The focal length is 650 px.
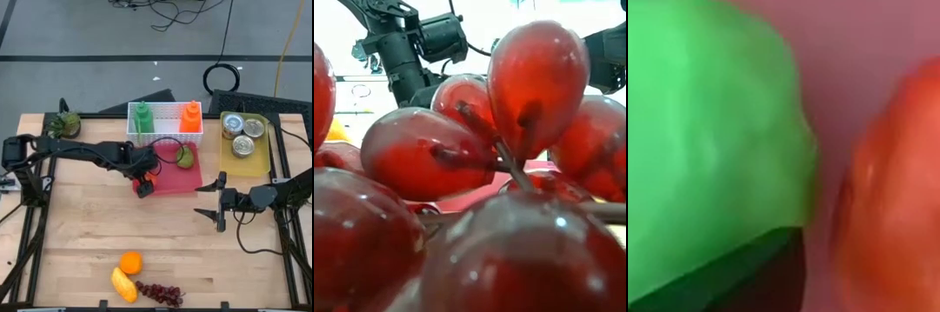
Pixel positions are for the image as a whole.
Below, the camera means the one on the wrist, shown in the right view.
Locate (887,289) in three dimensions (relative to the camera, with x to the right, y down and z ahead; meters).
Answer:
(0.016, 0.021, 0.102)

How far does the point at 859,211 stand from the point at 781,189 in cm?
1.5

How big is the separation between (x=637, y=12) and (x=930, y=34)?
8.3 centimetres

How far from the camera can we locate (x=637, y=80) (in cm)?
10.6

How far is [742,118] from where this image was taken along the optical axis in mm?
109

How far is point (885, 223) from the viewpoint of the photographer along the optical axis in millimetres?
102

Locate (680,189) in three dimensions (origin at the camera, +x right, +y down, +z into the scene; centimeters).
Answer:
(-1.5, 0.5, 10.5)

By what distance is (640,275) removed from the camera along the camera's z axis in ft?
0.35

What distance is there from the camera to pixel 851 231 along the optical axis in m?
0.11

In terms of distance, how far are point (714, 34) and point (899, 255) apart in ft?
0.15

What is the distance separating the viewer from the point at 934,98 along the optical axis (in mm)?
101

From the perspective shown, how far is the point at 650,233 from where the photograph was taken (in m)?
0.11

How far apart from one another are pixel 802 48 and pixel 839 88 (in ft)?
0.05

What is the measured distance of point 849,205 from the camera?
11.2 centimetres

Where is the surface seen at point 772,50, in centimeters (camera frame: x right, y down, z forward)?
(-0.2, -1.9, 12.0)

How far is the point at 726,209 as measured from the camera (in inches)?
4.24
